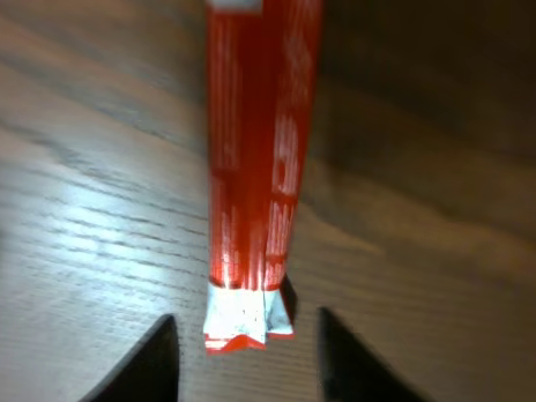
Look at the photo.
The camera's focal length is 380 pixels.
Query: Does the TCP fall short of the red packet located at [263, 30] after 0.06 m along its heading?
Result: Nope
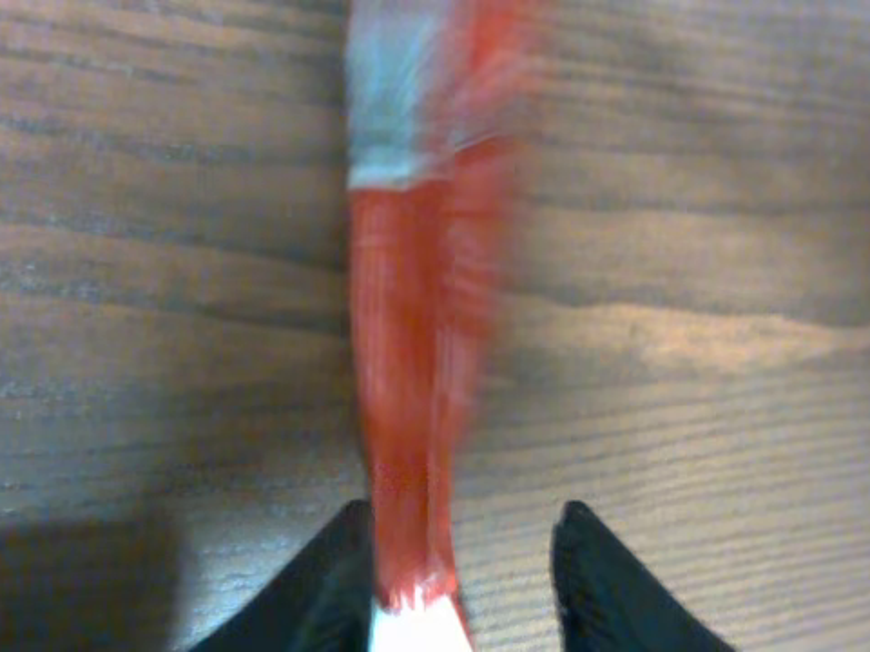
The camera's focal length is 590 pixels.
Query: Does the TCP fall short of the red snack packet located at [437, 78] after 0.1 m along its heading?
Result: Nope
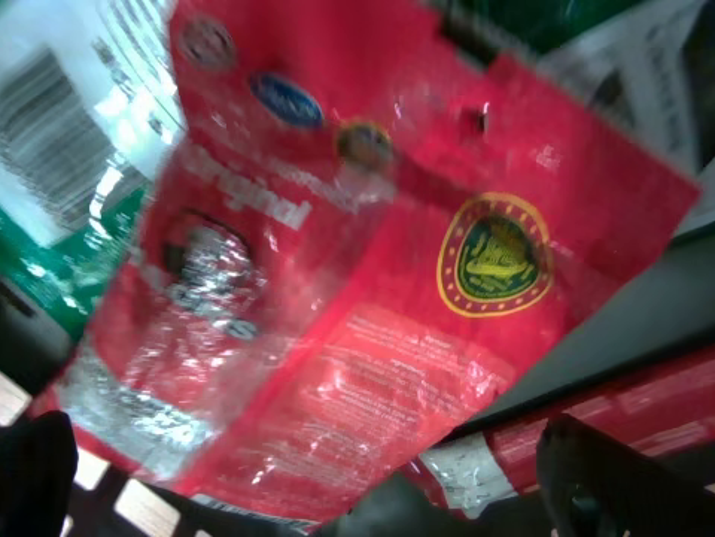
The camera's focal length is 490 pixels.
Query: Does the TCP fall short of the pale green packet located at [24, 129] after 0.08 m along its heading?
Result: Nope
